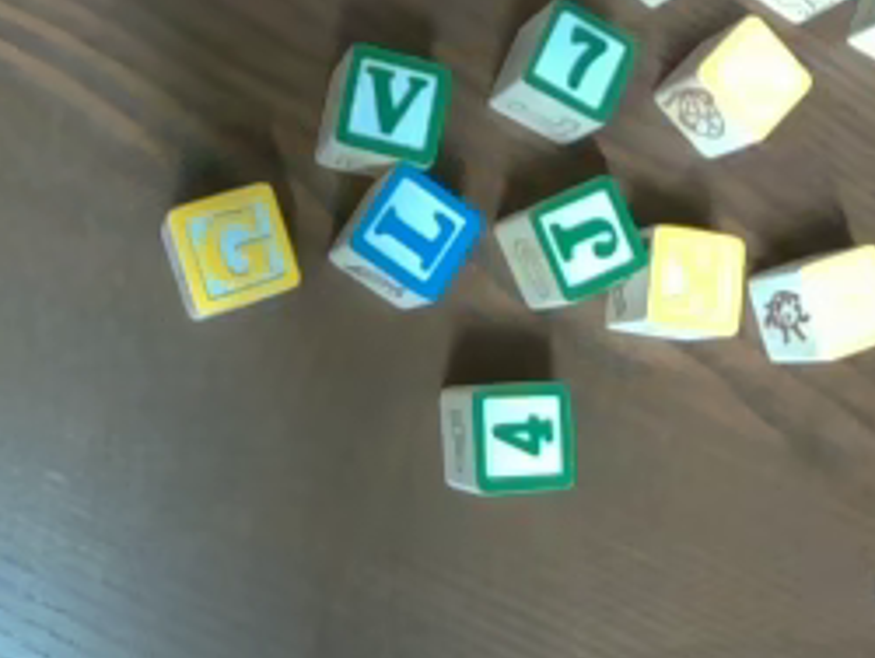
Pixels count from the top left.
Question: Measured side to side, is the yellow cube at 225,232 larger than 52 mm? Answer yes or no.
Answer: no

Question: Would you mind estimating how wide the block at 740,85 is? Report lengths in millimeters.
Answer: about 40 mm

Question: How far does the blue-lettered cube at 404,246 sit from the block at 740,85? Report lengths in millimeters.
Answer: about 120 mm

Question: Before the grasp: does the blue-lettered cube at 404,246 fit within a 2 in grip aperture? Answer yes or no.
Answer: yes

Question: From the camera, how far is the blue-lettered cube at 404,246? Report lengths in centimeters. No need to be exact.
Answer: about 32 cm

